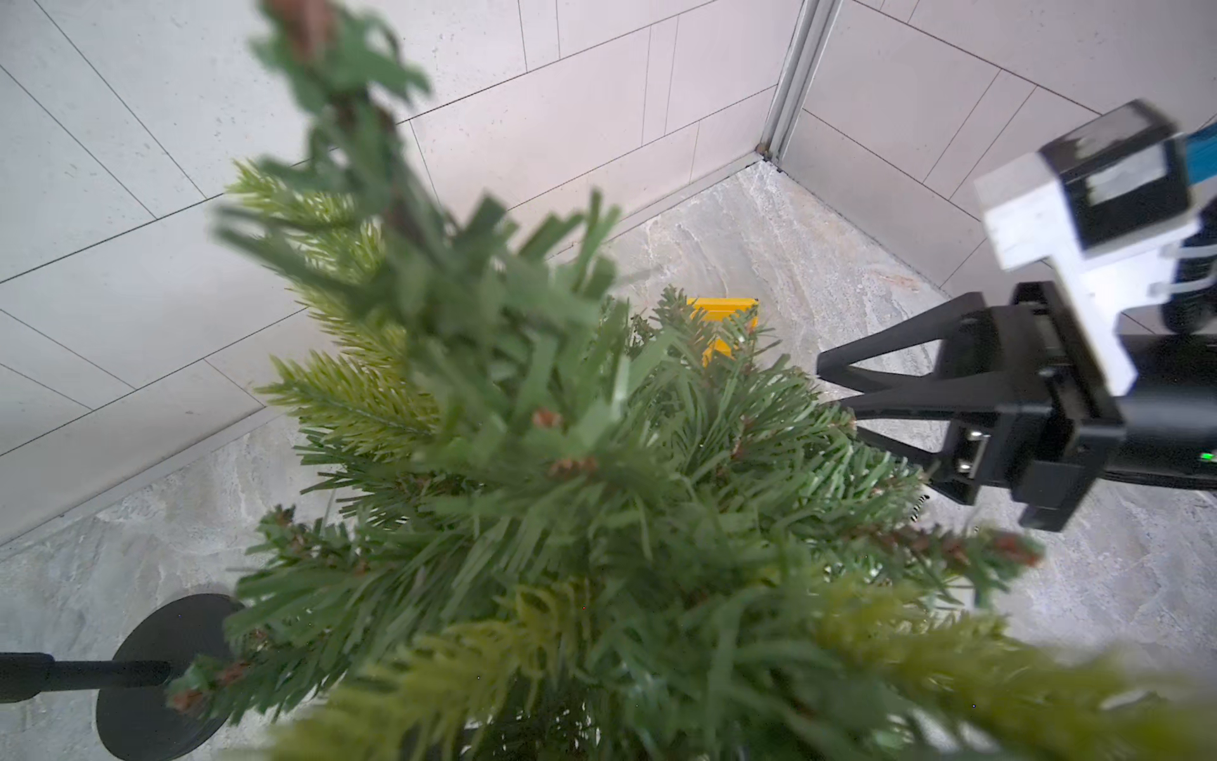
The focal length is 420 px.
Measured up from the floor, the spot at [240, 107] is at 0.220 m.
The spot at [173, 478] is 0.000 m above the floor.
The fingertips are 0.299 m off the floor.
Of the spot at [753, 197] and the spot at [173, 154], the spot at [753, 197] is lower.
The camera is 0.407 m above the floor.
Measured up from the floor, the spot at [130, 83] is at 0.249 m.
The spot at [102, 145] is 0.226 m above the floor.
